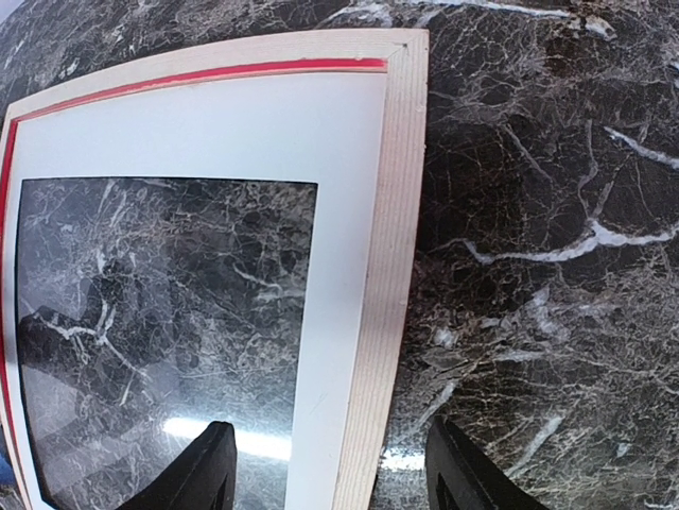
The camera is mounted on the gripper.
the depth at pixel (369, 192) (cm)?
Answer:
Close to 14.7 cm.
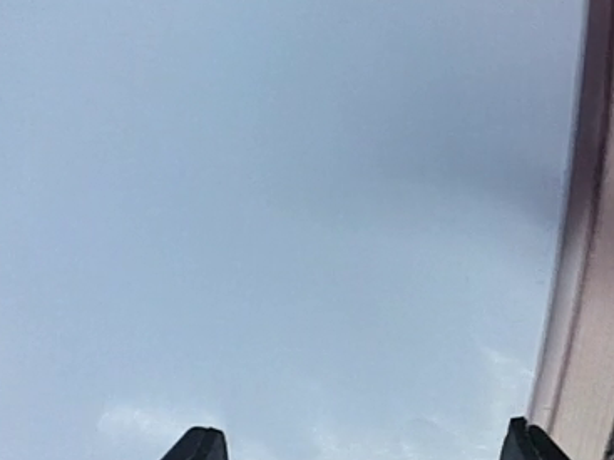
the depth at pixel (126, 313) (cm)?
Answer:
Close to 20.4 cm.
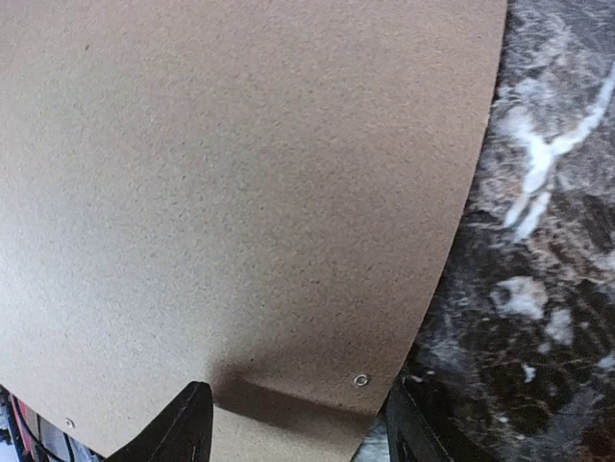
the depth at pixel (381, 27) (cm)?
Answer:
Close to 8.5 cm.
